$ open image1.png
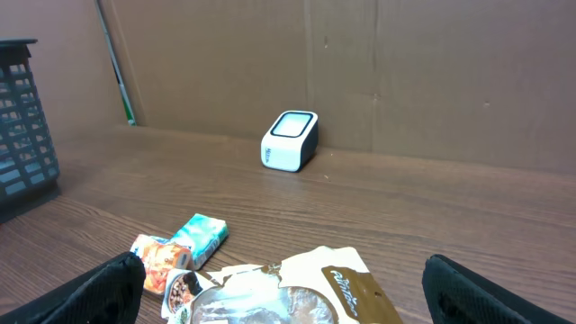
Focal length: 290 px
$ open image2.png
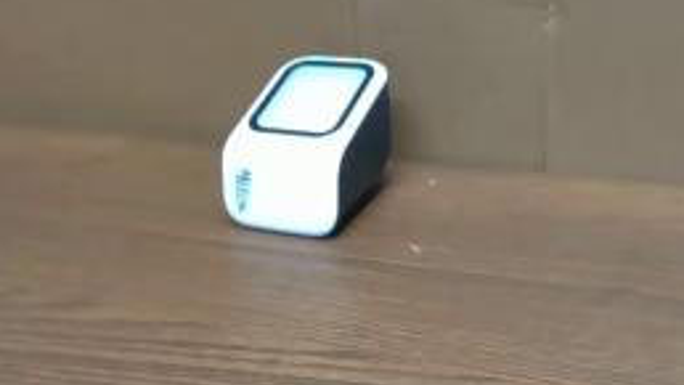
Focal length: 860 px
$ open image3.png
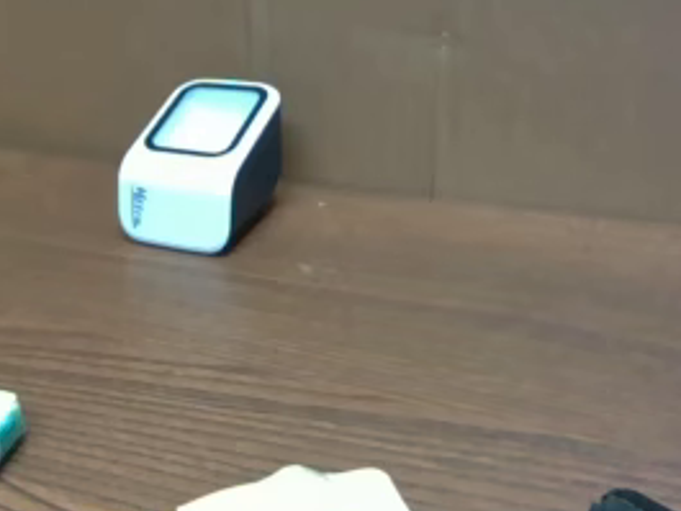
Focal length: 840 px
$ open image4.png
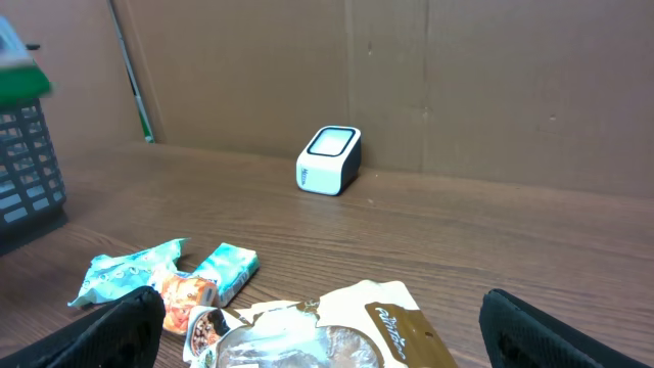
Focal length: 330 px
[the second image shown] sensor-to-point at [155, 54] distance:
775 mm
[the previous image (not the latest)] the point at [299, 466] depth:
384 mm
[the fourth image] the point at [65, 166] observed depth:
853 mm
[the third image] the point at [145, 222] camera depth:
575 mm
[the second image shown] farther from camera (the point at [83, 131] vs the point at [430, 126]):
the point at [83, 131]
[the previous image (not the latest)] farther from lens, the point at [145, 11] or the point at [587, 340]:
the point at [145, 11]
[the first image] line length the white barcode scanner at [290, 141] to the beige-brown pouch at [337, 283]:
322 mm
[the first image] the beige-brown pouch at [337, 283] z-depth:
285 mm
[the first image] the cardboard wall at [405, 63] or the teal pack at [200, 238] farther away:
the cardboard wall
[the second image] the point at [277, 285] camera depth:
525 mm
